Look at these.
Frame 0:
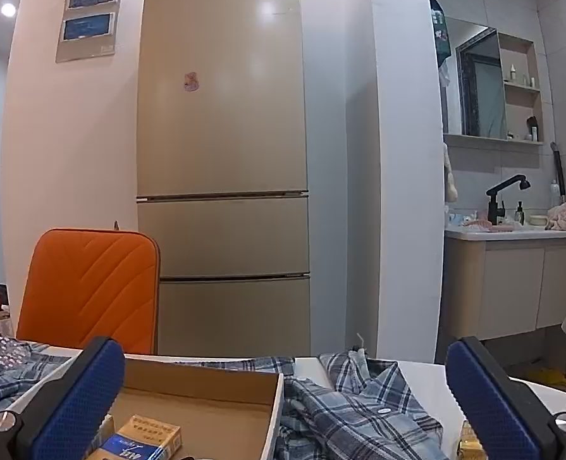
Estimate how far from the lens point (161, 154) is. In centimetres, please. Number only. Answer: 110.4
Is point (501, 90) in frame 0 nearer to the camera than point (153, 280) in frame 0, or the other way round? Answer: point (153, 280) in frame 0
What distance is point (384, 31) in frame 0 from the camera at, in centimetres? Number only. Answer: 119.5
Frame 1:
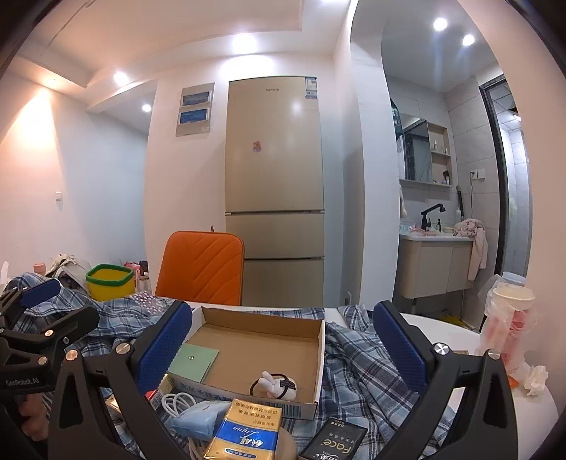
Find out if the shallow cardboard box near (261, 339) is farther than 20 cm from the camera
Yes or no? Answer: yes
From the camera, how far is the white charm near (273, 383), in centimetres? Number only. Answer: 22.7
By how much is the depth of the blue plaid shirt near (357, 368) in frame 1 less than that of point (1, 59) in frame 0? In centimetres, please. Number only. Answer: 236.6
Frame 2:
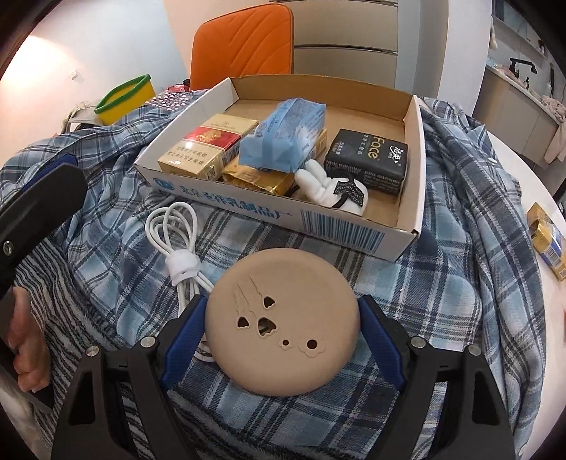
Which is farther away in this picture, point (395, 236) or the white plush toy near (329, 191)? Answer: white plush toy near (329, 191)
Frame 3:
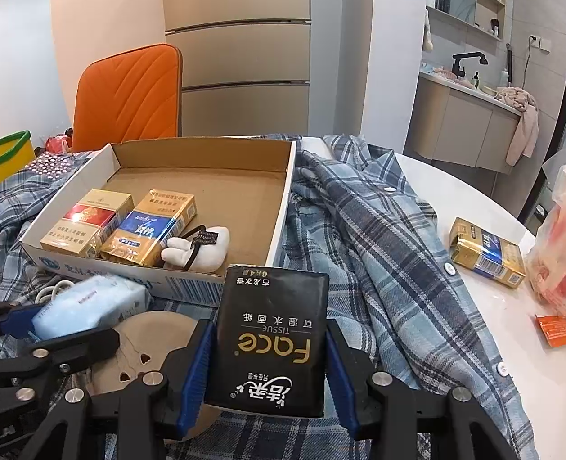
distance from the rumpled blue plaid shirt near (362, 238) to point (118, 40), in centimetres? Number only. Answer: 167.2
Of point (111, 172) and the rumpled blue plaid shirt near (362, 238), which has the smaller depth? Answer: rumpled blue plaid shirt near (362, 238)
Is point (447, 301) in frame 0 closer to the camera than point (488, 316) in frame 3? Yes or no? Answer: no
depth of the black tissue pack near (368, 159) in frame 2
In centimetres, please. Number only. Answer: 14.6
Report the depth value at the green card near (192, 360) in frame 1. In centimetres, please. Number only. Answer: 27.8
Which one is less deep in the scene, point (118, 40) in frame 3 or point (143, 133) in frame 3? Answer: point (143, 133) in frame 3
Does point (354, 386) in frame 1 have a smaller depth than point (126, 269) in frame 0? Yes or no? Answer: yes
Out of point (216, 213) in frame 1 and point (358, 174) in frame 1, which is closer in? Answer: point (358, 174) in frame 1
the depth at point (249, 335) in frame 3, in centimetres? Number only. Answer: 10.2
